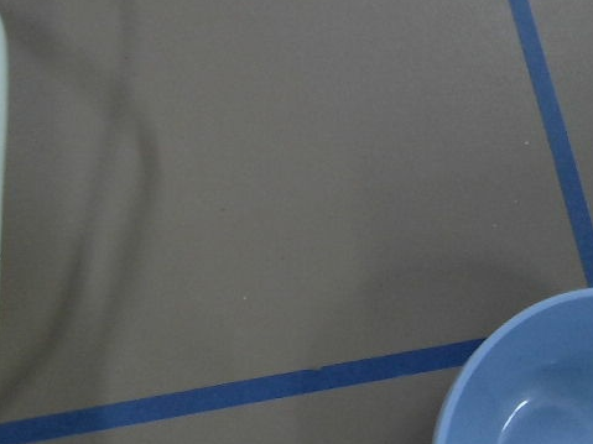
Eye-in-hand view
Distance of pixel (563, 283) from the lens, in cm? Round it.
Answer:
27 cm
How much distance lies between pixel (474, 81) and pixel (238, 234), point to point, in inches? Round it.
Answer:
6 in
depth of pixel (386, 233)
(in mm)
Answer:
282 mm
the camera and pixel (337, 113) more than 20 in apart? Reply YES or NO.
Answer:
NO
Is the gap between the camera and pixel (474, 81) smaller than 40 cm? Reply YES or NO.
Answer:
YES
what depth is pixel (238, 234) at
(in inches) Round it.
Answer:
11 in
